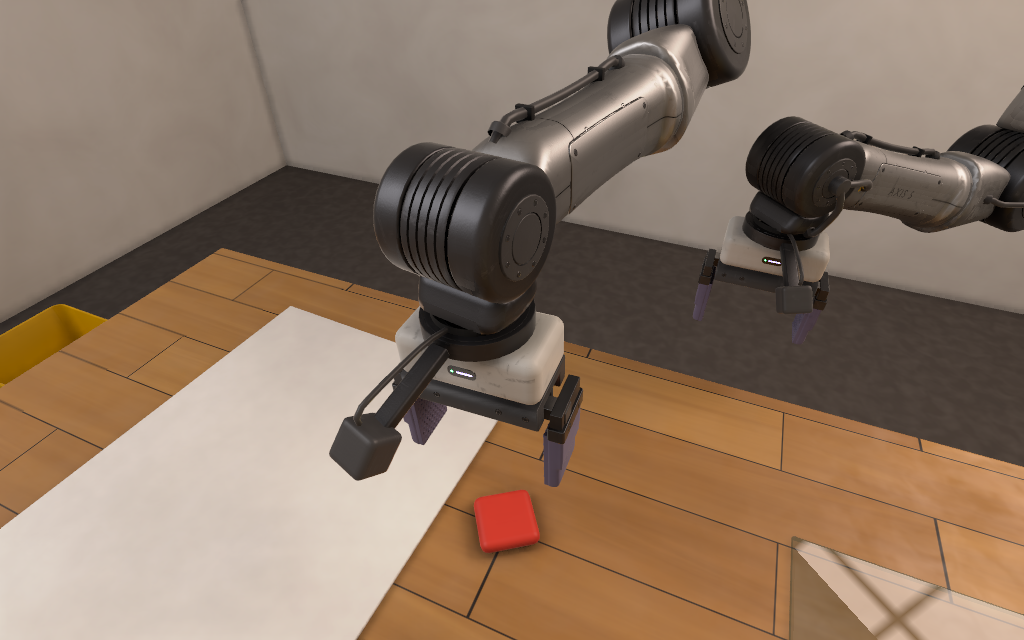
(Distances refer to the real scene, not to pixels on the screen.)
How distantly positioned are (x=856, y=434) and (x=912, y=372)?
1.42 metres

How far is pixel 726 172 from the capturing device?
2.01 m

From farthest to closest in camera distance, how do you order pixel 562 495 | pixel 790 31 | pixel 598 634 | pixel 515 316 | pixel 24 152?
1. pixel 24 152
2. pixel 790 31
3. pixel 562 495
4. pixel 598 634
5. pixel 515 316

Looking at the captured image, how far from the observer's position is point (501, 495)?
0.49m

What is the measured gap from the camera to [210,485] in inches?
20.03

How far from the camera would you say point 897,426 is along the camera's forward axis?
1507 millimetres

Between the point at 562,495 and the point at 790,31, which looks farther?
the point at 790,31

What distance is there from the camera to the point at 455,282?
27.0 centimetres

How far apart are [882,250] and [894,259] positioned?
5.5 centimetres

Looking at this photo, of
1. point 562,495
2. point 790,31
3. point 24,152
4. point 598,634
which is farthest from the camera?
point 24,152

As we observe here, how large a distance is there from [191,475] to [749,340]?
1.68 meters

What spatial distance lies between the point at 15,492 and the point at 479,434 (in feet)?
1.44

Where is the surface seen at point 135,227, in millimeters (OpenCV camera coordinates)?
(-1543, -379, 2209)

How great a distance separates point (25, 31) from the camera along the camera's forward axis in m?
1.72

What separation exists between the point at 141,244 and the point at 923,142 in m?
2.92

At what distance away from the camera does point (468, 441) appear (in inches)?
21.59

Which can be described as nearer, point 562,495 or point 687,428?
point 562,495

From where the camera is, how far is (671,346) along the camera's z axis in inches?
69.45

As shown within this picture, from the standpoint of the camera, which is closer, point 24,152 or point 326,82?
point 24,152

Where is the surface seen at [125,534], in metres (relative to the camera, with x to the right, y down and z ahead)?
(-0.338, 0.187, 0.471)

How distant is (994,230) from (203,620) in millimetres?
2342

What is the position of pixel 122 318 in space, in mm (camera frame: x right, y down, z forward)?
(-510, -2, 706)

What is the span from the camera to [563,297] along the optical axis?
1970mm
